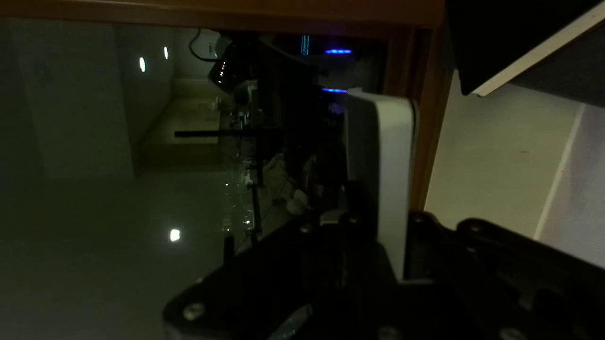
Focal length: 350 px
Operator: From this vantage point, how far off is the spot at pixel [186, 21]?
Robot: 1.1ft
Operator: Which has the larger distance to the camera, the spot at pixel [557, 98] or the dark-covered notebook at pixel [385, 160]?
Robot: the spot at pixel [557, 98]
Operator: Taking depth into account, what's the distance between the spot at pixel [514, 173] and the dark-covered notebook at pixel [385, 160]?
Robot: 0.7ft
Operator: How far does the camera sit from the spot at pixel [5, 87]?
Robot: 10.5ft
